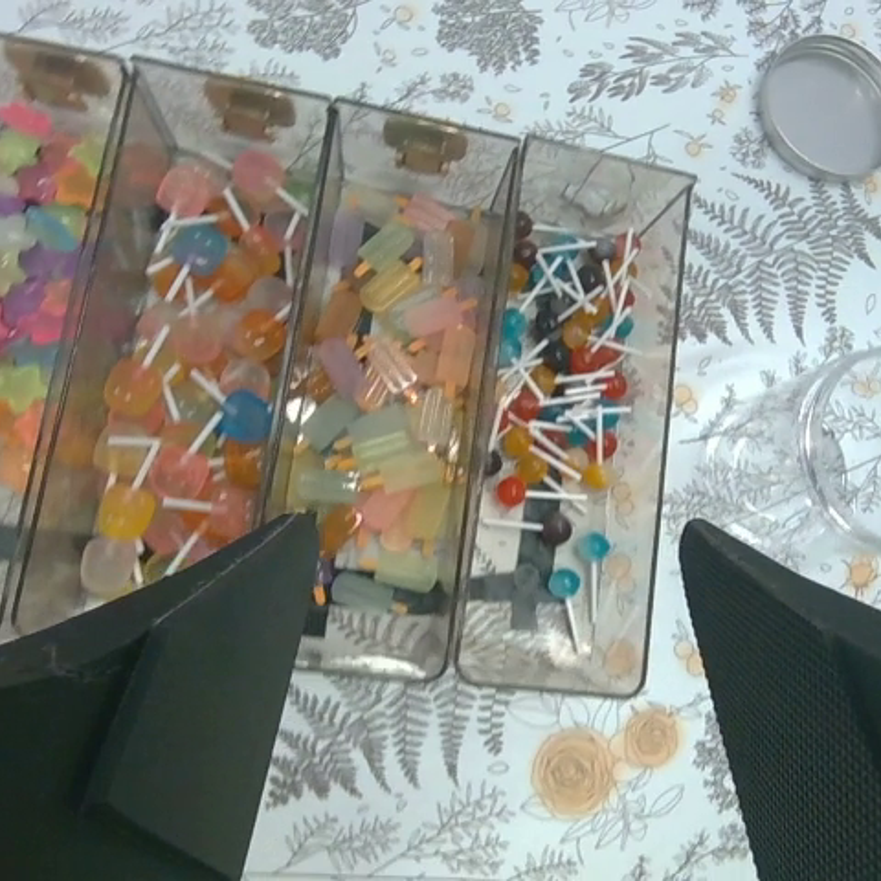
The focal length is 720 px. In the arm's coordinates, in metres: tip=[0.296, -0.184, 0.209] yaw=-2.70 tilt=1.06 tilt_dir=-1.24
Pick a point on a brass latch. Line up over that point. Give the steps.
Brass latch: at (426, 147)
Spot straight below the gripper: (415, 552)
Error right in the picture: about -0.004 m
Error up in the picture: about 0.179 m
Picture right, in the arm's axes = (cos(yaw), sin(yaw)) = (cos(-2.70), sin(-2.70)) = (-0.904, -0.427)
Picture up, in the arm's axes = (-sin(yaw), cos(yaw)) = (0.427, -0.904)
Move = error right * picture right + error up * picture up = -0.004 * (-0.904, -0.427) + 0.179 * (0.427, -0.904) = (0.080, -0.160) m
New position = tip + move = (0.296, -0.184) + (0.080, -0.160) = (0.376, -0.344) m
Length of the move = sqrt(0.080^2 + (-0.160)^2) = 0.179 m
Lined up before moving (within 0.02 m)? 0.179 >= 0.02, so no
